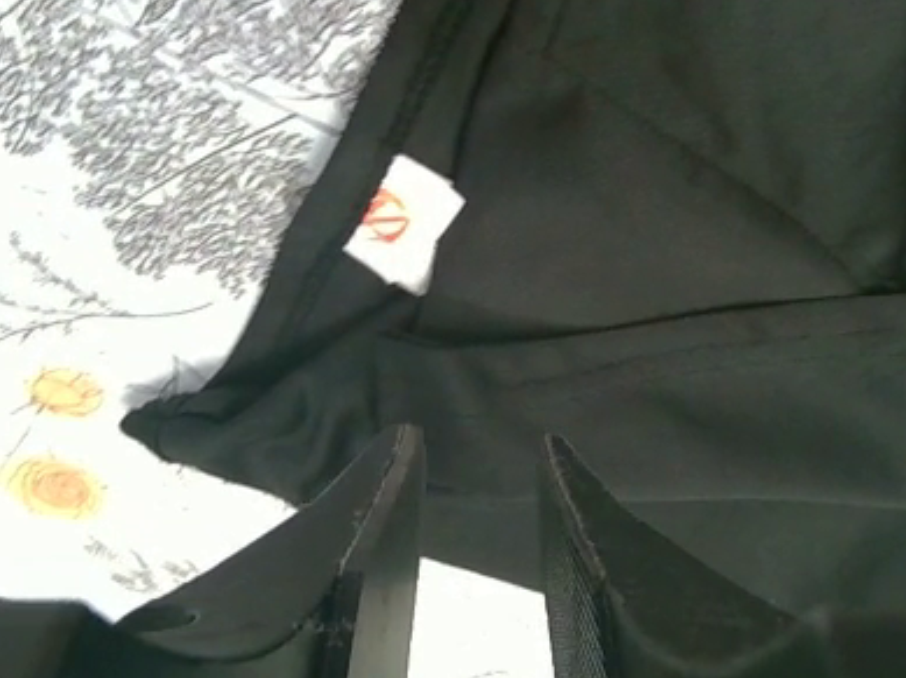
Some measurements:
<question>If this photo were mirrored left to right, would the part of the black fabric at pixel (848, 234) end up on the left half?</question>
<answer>Yes.</answer>
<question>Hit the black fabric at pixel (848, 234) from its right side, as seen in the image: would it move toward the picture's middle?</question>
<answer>Yes.</answer>
